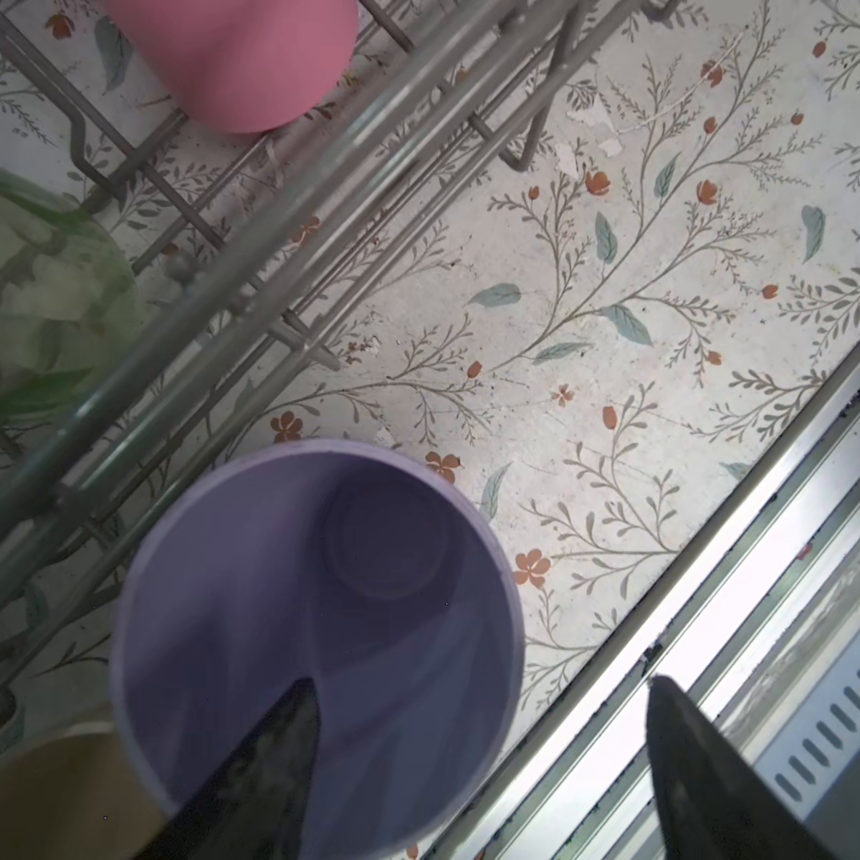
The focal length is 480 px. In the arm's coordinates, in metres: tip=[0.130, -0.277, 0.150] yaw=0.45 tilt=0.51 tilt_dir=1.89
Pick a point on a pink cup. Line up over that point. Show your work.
Pink cup: at (249, 61)
Going straight down, the gripper lands at: (455, 556)
Error right in the picture ≈ -0.067 m
Error up in the picture ≈ 0.165 m
Picture right, in the arm's axes = (cos(yaw), sin(yaw)) = (cos(0.45), sin(0.45)) = (0.900, 0.435)
Picture up, in the arm's axes = (-sin(yaw), cos(yaw)) = (-0.435, 0.900)
Move = error right × picture right + error up × picture up = -0.067 × (0.900, 0.435) + 0.165 × (-0.435, 0.900) = (-0.132, 0.119) m
New position = tip + move = (0.130, -0.277) + (-0.132, 0.119) = (-0.002, -0.158) m
Distance to move = √((-0.132)² + 0.119²) = 0.178 m
Already lined up (within 0.02 m)? 0.178 ≥ 0.02, so no
